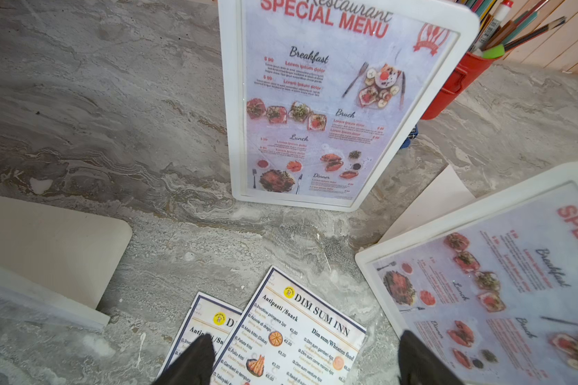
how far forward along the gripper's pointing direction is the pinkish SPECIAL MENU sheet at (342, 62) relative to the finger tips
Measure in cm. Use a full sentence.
The forward distance from the fingertips along the gripper's pointing direction to the pinkish SPECIAL MENU sheet at (342, 62) is 13.0 cm.
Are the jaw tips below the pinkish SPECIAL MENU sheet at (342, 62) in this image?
Yes.
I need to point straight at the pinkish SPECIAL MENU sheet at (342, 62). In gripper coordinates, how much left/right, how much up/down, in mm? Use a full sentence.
Aligning the claw with the pinkish SPECIAL MENU sheet at (342, 62) in gripper coordinates takes 26 mm to the right and 101 mm up.
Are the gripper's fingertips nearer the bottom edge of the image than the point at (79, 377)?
No.
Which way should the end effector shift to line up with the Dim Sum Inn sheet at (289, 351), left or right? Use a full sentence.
To bring the tool in line with the Dim Sum Inn sheet at (289, 351), nudge it left.
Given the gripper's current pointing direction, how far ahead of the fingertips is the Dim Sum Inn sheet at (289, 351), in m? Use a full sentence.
In the pointing direction, the distance still to close between the jaws and the Dim Sum Inn sheet at (289, 351) is 0.105 m.
